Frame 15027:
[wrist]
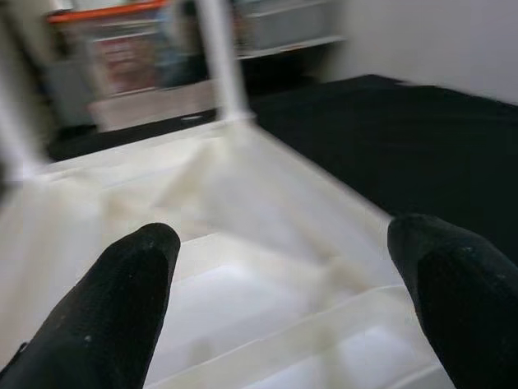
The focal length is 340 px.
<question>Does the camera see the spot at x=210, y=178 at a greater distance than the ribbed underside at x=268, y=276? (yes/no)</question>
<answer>Yes.</answer>
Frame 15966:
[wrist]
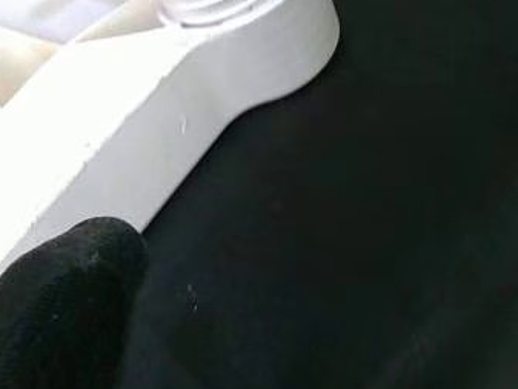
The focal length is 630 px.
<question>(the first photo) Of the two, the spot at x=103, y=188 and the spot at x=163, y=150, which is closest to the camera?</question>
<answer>spot at x=103, y=188</answer>
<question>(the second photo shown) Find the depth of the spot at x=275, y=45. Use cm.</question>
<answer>21.3</answer>
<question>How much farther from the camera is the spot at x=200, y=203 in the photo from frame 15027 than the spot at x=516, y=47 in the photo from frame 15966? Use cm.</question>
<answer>13.3</answer>
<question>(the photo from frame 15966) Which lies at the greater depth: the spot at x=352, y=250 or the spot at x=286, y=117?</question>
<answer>spot at x=286, y=117</answer>
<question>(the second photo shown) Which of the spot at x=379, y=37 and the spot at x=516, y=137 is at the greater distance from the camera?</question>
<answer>spot at x=379, y=37</answer>
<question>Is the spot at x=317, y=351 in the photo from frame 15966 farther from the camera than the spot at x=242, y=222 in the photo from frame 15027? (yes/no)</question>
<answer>No.</answer>
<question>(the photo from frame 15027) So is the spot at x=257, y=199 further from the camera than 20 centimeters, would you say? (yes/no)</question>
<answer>Yes.</answer>
